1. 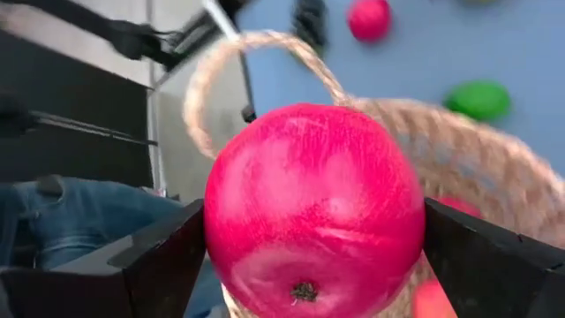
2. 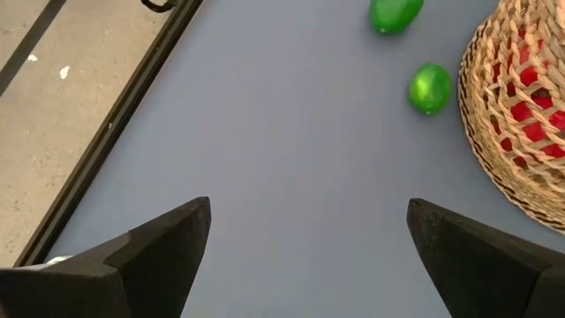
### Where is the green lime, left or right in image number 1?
right

